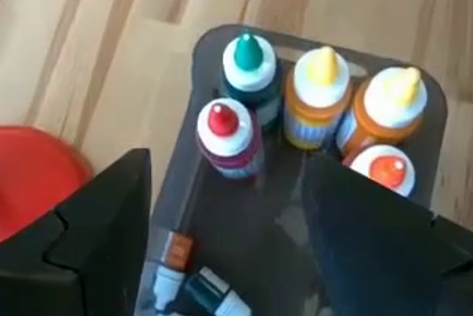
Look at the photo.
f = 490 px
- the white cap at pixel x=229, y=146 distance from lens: 24 cm
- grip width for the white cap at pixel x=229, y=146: 3 cm
